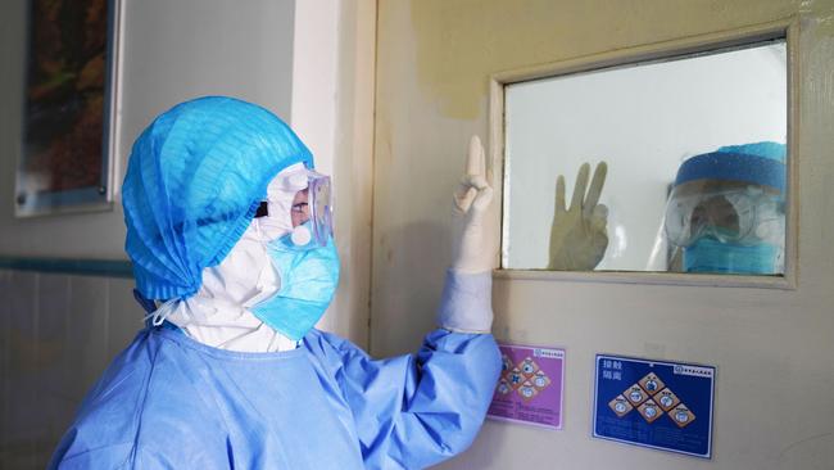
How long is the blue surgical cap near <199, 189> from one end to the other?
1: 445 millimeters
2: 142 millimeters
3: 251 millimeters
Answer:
3
